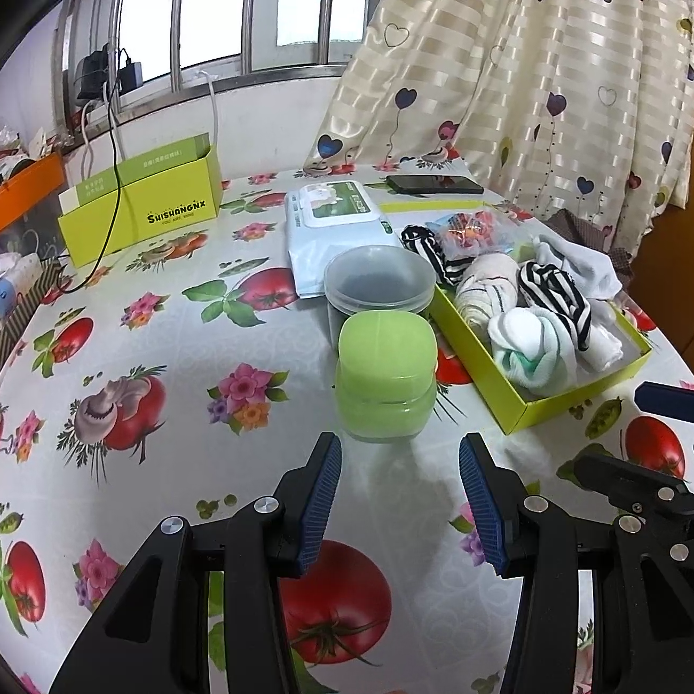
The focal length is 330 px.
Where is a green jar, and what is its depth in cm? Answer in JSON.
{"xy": [386, 388], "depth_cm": 14.1}
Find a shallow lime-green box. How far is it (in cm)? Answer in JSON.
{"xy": [513, 413], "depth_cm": 17.3}
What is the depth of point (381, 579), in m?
0.127
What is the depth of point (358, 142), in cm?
48.8
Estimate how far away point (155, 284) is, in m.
0.267
